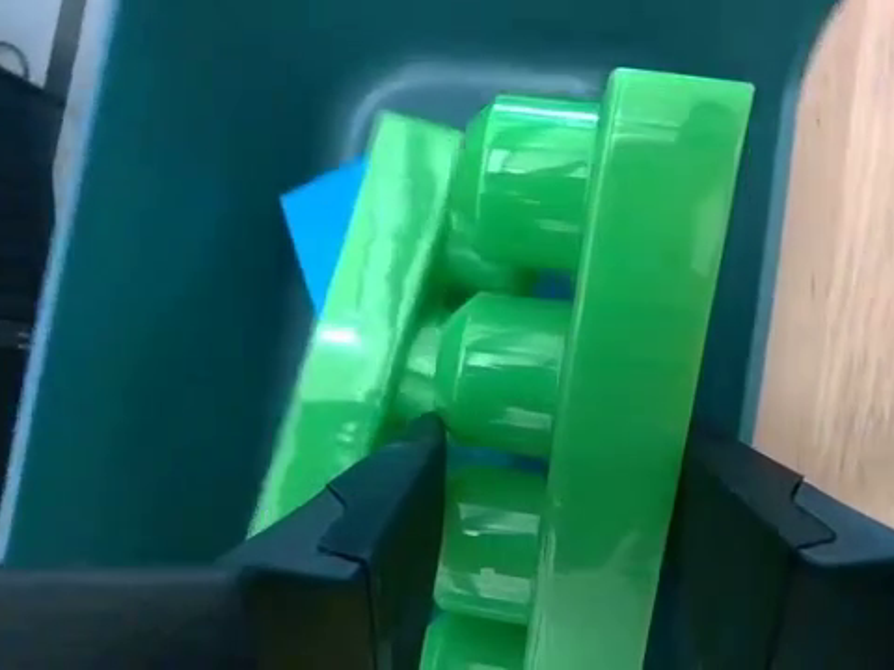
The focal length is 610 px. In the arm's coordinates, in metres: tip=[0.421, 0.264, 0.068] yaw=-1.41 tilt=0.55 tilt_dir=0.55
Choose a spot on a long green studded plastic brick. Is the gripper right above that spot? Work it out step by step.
Long green studded plastic brick: pixel (619, 354)
Where the gripper would land: (541, 446)
Error right in the picture ≈ 0.015 m
Error up in the picture ≈ 0.013 m
Picture right, in the arm's axes = (cos(yaw), sin(yaw)) = (cos(-1.41), sin(-1.41)) = (0.160, -0.987)
Picture up, in the arm's axes = (-sin(yaw), cos(yaw)) = (0.987, 0.160)
Move = error right * picture right + error up * picture up = 0.015 * (0.160, -0.987) + 0.013 * (0.987, 0.160) = (0.015, -0.013) m
Target = tip + move = (0.421, 0.264) + (0.015, -0.013) = (0.436, 0.251) m
Distance to move = sqrt(0.015^2 + (-0.013)^2) = 0.01985 m
Lined up (within 0.02 m)? 0.01985 < 0.02, so yes
